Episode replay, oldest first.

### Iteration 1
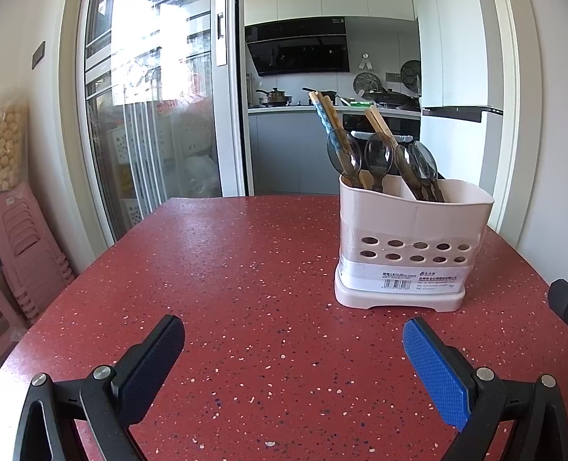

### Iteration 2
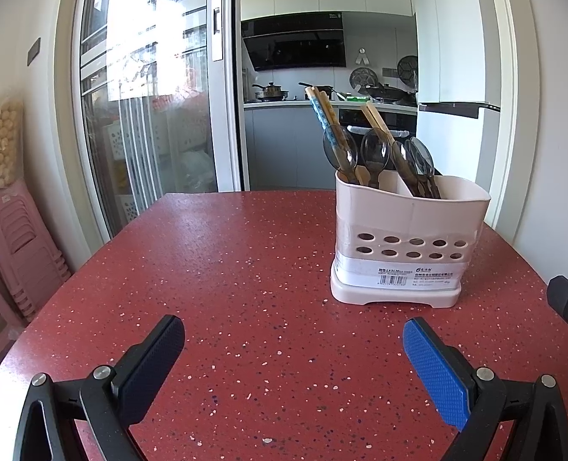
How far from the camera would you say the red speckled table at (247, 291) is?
Close to 0.299 metres.
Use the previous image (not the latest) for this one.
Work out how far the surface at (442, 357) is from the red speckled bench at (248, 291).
About 0.257 metres.
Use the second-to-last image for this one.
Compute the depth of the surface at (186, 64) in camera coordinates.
Around 0.559 metres.
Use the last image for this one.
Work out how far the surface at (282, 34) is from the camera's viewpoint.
Roughly 1.862 metres.
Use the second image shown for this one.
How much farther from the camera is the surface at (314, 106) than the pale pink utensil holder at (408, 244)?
That's about 0.040 metres.
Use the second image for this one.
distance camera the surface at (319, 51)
Approximately 1.954 metres.
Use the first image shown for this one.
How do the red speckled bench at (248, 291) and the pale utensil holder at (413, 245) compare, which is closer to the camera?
The pale utensil holder is closer.
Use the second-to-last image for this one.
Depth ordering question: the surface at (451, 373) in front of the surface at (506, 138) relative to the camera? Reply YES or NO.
YES
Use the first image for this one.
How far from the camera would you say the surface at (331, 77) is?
Looks like 2.100 metres.
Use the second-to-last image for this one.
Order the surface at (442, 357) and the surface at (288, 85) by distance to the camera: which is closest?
The surface at (442, 357) is the nearer one.
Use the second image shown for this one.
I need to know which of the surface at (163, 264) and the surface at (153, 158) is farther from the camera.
The surface at (153, 158) is further.
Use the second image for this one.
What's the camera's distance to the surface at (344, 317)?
About 0.254 metres from the camera.
